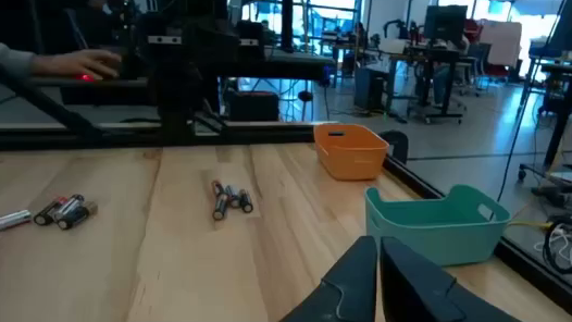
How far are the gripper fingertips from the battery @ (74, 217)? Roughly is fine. 43 cm
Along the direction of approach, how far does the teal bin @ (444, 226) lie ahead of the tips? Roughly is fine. 20 cm
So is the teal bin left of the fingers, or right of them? right
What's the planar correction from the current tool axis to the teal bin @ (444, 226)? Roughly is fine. right: 9 cm, down: 9 cm
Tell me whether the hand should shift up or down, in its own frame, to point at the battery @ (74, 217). down
